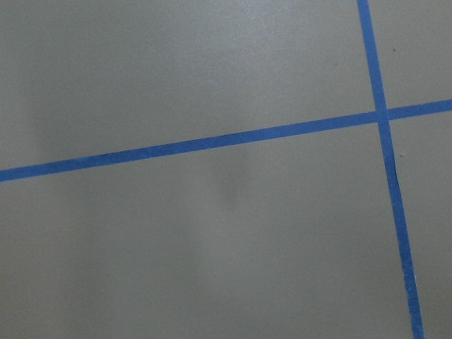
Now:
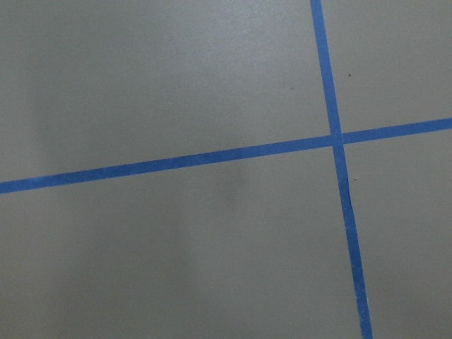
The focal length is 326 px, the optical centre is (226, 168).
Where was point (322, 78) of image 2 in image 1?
[366, 53]
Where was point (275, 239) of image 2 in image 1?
[321, 217]
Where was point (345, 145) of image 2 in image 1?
[390, 121]
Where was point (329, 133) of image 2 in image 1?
[373, 110]
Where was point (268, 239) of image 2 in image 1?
[313, 217]
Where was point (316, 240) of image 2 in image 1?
[362, 218]
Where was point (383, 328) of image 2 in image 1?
[432, 305]
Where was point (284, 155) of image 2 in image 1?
[329, 132]
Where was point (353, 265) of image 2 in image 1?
[400, 243]
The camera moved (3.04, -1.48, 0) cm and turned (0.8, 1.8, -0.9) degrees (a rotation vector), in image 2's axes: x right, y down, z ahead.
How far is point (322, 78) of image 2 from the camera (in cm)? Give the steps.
Same point in image 1: (366, 53)
Lens distortion: small
With the camera's turn undone = (366, 53) rotated by (-0.8, -1.8, 0.9) degrees = (355, 62)
Disparity in x = 355 - 322 = 33 px
Pixels from centre = 355 - 226 = 129 px
Depth = (focal length * move right - pixels from centre * move ahead) / disparity = (326 * 3.04 - 129 * 0) / 33 = (991.04 - 0) / 33 = 991.04 / 33 = 30.0 cm
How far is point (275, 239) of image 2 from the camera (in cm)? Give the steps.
Same point in image 1: (321, 217)
Lens distortion: small
With the camera's turn undone = (321, 217) rotated by (-0.8, -1.8, 0.9) degrees = (309, 223)
Disparity in x = 309 - 275 = 34 px
Pixels from centre = 309 - 226 = 83 px
Depth = (focal length * move right - pixels from centre * move ahead) / disparity = (326 * 3.04 - 83 * 0) / 34 = (991.04 - 0) / 34 = 991.04 / 34 = 29.1 cm
